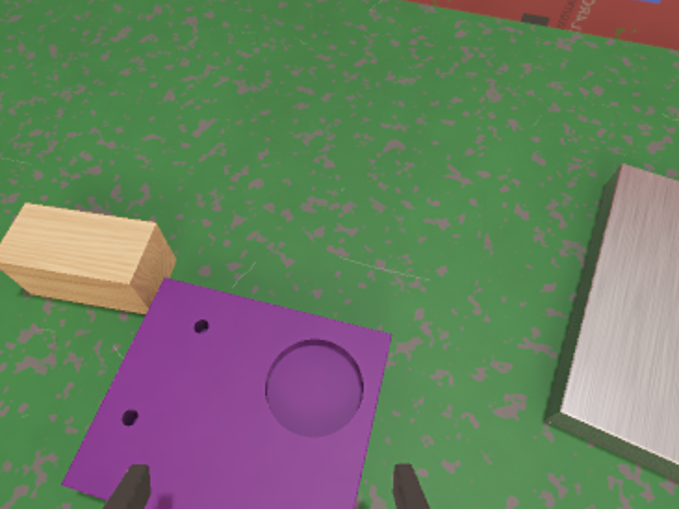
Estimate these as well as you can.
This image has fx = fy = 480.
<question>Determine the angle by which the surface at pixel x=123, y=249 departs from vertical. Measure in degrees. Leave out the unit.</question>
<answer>90</answer>
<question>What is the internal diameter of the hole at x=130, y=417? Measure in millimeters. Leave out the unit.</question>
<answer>6</answer>
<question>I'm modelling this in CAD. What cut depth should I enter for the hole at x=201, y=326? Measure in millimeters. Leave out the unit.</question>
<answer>10</answer>
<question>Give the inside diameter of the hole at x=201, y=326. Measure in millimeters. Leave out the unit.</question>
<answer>6</answer>
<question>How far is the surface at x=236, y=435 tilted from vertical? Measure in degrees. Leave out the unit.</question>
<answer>90</answer>
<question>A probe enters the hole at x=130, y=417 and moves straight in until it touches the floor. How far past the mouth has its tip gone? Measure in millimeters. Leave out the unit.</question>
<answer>12</answer>
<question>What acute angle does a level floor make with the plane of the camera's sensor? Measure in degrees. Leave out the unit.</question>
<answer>31</answer>
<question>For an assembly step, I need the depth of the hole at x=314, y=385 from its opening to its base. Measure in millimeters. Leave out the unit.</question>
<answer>7</answer>
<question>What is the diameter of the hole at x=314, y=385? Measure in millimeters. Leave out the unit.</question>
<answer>39</answer>
